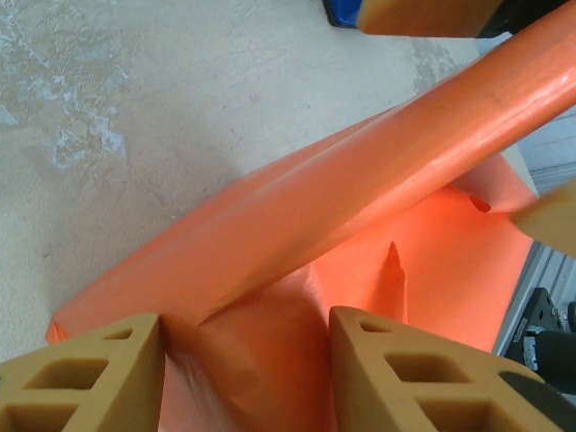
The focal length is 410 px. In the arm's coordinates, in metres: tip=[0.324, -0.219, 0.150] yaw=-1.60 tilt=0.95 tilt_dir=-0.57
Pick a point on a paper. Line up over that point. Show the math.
Paper: pixel (327, 204)
Going straight down, the gripper lands at: (243, 327)
Gap right in the picture ~ -0.002 m
Gap up in the picture ~ 0.023 m
Picture right, in the arm's axes = (cos(yaw), sin(yaw)) = (cos(-1.60), sin(-1.60)) = (-0.029, -1.000)
Picture up, in the arm's axes = (-sin(yaw), cos(yaw)) = (1.000, -0.029)
Move = gap right * picture right + gap up * picture up = -0.002 * (-0.029, -1.000) + 0.023 * (1.000, -0.029) = (0.023, 0.001) m
Target = tip + move = (0.324, -0.219) + (0.023, 0.001) = (0.347, -0.218) m
Distance to move = sqrt(0.023**2 + 0.001**2) = 0.023 m
Lined up already (within 0.02 m)? 0.023 >= 0.02, so no
